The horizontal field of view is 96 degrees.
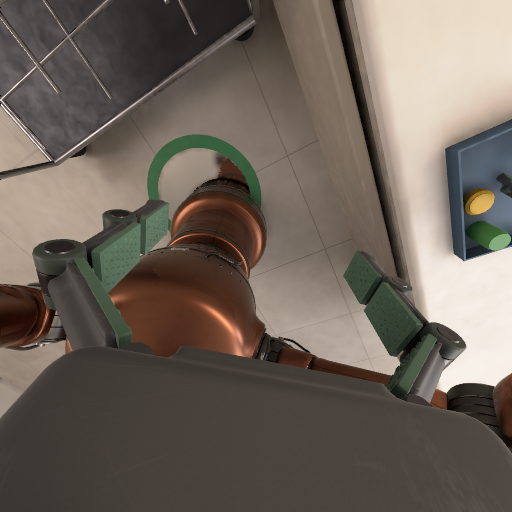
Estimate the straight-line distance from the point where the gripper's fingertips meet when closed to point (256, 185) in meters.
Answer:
1.128

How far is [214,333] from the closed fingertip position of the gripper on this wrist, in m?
0.315

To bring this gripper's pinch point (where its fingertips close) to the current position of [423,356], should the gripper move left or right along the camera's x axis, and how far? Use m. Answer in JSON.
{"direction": "right", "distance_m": 0.060}

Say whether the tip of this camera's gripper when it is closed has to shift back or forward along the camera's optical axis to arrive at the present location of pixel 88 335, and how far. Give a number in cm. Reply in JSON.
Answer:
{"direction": "back", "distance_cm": 10.2}

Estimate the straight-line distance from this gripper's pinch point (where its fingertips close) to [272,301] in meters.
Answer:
1.540

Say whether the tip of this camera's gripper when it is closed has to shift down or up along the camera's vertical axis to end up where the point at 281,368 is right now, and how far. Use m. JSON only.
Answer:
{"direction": "down", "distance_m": 0.037}

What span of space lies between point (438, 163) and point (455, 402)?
37.9 centimetres

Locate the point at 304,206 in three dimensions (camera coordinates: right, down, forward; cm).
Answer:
(27.2, -27.8, 128.5)

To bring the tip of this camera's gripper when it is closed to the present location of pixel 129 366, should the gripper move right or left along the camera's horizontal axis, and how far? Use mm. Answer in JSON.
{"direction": "left", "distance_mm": 27}

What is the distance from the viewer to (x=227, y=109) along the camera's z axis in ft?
3.478

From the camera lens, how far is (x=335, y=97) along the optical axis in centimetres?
53.6

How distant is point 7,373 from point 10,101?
2.781 meters

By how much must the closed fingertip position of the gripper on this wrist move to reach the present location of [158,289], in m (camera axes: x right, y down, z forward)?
(-0.183, 0.072, 0.248)

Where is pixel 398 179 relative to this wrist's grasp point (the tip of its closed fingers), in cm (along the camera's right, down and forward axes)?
(24.7, -12.5, 23.5)

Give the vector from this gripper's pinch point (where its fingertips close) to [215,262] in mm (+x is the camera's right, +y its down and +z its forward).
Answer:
(-109, 27, 421)

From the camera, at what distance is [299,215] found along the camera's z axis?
4.310ft

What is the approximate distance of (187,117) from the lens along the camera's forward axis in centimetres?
108.4

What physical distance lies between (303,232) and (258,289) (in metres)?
0.522

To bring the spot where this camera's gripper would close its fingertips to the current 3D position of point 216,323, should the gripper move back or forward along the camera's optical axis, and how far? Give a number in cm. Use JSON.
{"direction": "forward", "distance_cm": 26.0}

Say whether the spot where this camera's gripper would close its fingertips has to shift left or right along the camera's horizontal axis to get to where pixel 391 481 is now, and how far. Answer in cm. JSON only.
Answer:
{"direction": "right", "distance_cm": 1.6}
